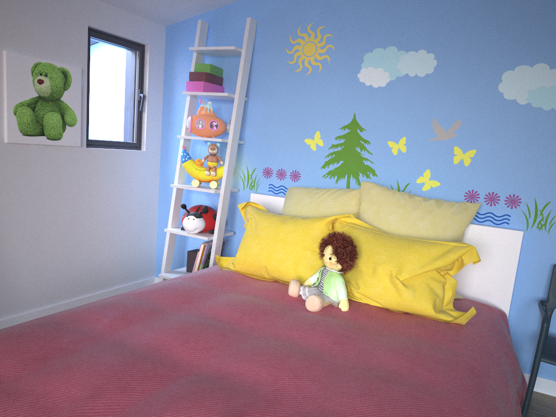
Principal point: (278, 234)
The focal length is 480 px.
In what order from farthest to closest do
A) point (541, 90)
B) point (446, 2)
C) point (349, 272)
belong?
point (446, 2)
point (541, 90)
point (349, 272)

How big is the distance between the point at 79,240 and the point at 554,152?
2641mm

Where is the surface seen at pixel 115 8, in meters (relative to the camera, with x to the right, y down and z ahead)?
(-0.97, -1.36, 2.89)

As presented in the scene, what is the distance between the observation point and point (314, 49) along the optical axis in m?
2.80

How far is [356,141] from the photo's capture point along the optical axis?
274 centimetres

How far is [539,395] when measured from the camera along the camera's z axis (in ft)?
7.91

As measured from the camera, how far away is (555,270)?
229cm

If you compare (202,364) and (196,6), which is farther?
(196,6)

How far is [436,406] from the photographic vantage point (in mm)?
1309

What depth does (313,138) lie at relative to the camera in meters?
2.87

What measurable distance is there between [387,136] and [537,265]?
39.7 inches

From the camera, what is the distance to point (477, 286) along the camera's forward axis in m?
2.45

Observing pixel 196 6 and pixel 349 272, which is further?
pixel 196 6

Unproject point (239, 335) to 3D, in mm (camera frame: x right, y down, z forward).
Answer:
(-131, 344, 1647)

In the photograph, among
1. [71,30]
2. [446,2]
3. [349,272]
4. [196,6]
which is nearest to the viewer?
[349,272]

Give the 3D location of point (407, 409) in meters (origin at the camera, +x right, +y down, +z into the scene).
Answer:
(0.34, 0.45, 1.26)

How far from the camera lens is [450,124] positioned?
250 cm

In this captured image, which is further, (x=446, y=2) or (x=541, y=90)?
(x=446, y=2)

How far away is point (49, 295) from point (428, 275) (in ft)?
6.96

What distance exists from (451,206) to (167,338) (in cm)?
152

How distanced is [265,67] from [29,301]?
1944mm

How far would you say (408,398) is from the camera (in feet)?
4.30

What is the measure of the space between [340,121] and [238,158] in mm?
733
